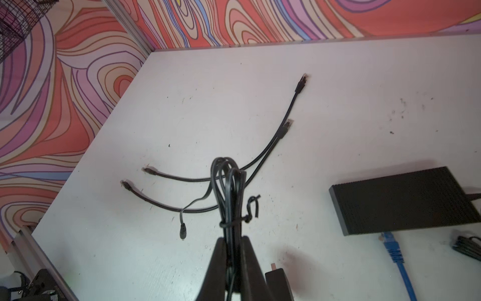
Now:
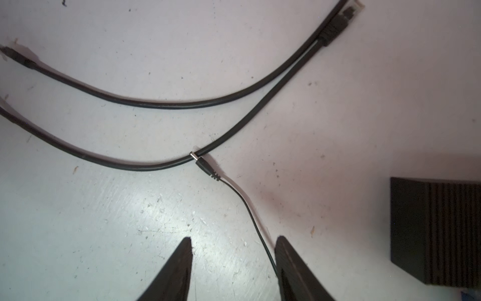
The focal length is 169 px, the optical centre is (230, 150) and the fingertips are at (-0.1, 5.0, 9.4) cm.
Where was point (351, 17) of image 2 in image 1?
[289, 125]
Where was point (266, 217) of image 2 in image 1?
[271, 224]
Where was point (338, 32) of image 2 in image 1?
[284, 133]
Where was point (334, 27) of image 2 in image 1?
[282, 131]
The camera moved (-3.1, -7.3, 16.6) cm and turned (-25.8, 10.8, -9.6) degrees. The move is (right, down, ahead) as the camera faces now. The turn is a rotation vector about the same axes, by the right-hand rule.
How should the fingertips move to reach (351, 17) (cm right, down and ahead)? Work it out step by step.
Match in image 1: (289, 125)
Lens distortion: small
Without the rotation = (289, 125) rotated by (25.8, -10.8, 9.6) degrees = (272, 49)
Parallax in x = 272 - 351 = -79 px
Pixels from centre = 272 - 230 = 42 px
Depth = (focal length * move right - pixels from centre * move ahead) / parallax = (169 * (-3.1) - 42 * 16.6) / (-79) = (-523.9 - 697.2) / (-79) = -1221.1 / (-79) = 15.5 cm
Right of the camera ~ 11.2 cm
Down from the camera ~ -11.5 cm
Offset = (right, down, depth) - fingertips = (11.2, -11.5, 15.5) - (-0.1, 5.0, 9.4) = (11.3, -16.5, 6.1) cm
Between the fingers? no
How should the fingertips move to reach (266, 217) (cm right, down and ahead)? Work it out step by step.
Match in image 1: (271, 224)
Lens distortion: small
Without the rotation = (271, 224) rotated by (25.8, -10.8, 9.6) degrees = (231, 146)
Parallax in y = 146 - 217 = -71 px
Pixels from centre = 146 - 150 = -4 px
Depth = (focal length * move down - pixels from centre * move ahead) / parallax = (169 * (-7.3) - (-4) * 16.6) / (-71) = (-1233.7 - (-66.4)) / (-71) = -1167.3 / (-71) = 16.4 cm
Right of the camera ~ 3.5 cm
Down from the camera ~ 6.1 cm
Offset = (right, down, depth) - fingertips = (3.5, 6.1, 16.4) - (-0.1, 5.0, 9.4) = (3.6, 1.1, 7.0) cm
Between the fingers? no
